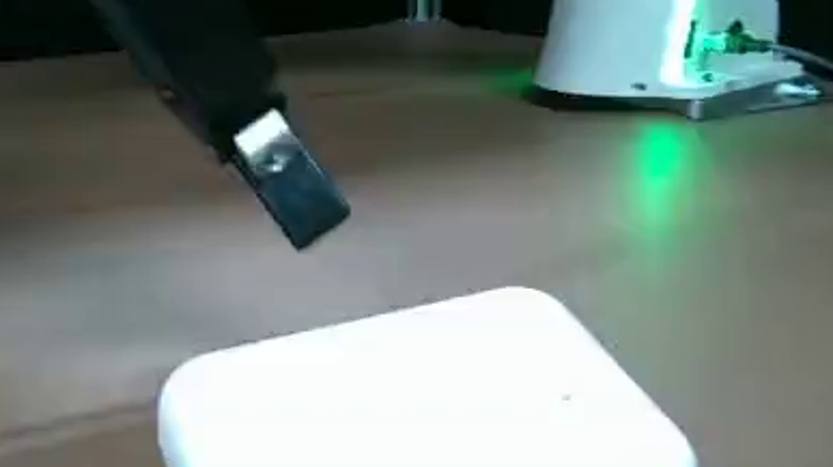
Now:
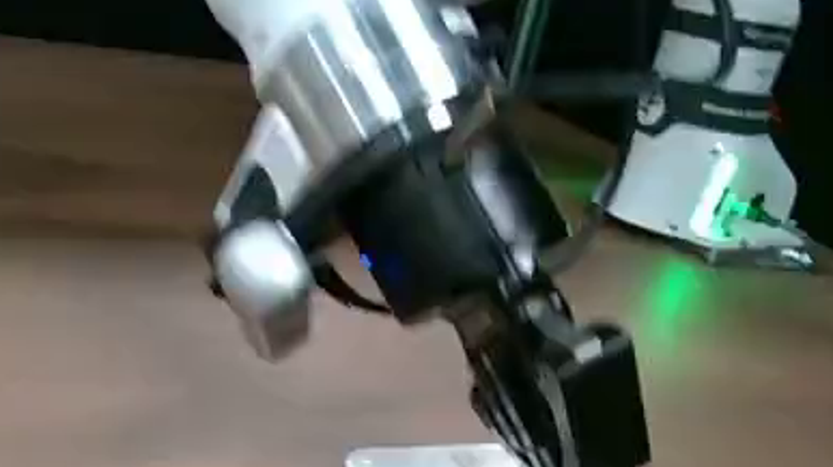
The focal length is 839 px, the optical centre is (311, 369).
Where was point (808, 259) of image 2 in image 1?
[812, 90]
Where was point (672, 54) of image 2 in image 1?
out of view
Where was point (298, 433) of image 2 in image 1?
[117, 456]
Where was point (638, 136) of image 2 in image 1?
out of view
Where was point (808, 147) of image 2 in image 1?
out of view
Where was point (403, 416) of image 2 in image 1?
hidden
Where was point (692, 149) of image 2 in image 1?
out of view
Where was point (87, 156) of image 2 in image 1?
out of view
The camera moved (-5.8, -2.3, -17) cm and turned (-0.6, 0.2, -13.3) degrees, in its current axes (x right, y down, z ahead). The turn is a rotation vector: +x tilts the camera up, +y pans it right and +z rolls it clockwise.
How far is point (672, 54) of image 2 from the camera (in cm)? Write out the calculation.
Match in image 1: out of view, so can't triangulate
Estimated depth ≈ 78.0 cm
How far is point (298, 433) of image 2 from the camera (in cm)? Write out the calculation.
Match in image 1: (117, 456)
Lens distortion: small
Corrected for the turn = (117, 456) rotated by (0.6, -0.2, 13.3) degrees = (100, 400)
Disparity in x = 100 - 298 = -198 px
Pixels from centre = 100 - 311 = -211 px
Depth = (focal length * move right - pixels from centre * move ahead) / disparity = (839 * (-5.8) - (-211) * (-17)) / (-198) = (-4866.2 - 3587) / (-198) = -8453.2 / (-198) = 42.7 cm
